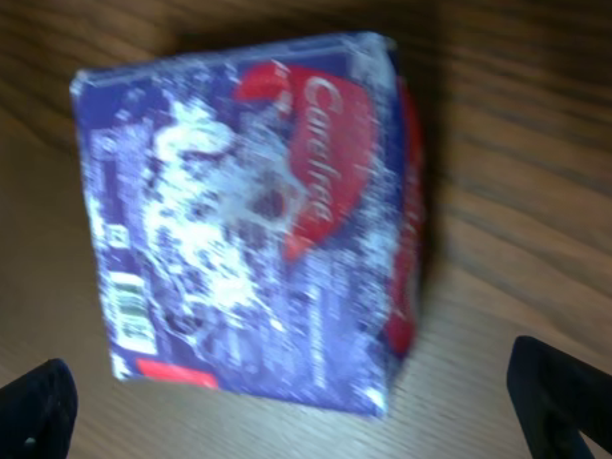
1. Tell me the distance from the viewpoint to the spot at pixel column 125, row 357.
0.170 m
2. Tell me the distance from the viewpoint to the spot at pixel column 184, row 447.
0.239 m
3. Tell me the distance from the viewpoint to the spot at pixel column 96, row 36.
0.209 m
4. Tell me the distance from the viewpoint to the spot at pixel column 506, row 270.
0.172 m
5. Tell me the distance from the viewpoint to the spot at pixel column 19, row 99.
0.231 m
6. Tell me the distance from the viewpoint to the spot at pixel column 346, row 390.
0.144 m
